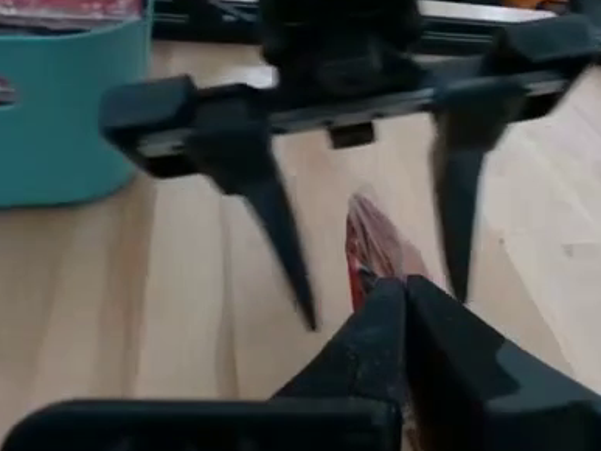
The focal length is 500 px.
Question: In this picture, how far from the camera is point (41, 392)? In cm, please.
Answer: 24.0 centimetres

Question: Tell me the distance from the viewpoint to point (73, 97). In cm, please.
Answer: 26.8 centimetres

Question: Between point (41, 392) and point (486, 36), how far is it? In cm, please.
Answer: 56.7 centimetres

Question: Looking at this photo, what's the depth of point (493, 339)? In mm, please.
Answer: 72 millimetres

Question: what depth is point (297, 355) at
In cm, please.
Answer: 26.2 centimetres

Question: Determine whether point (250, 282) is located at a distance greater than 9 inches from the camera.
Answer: Yes

